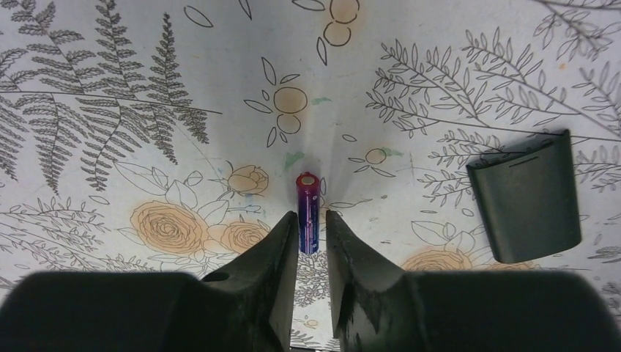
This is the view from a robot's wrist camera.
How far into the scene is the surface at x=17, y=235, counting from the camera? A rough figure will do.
17 centimeters
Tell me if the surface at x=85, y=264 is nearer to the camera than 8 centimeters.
nope
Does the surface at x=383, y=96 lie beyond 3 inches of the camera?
yep
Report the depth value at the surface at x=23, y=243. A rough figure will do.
18 centimeters
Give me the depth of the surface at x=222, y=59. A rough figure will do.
11 centimeters
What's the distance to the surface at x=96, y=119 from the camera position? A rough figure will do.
13 centimeters
